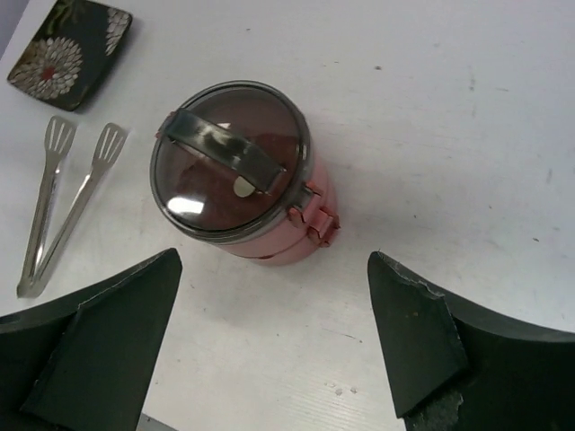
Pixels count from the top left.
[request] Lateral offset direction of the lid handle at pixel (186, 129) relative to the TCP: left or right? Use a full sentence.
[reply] The side of the gripper that the lid handle at pixel (186, 129) is on is the left.
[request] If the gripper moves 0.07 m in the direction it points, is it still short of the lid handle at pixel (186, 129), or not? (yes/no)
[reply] Yes
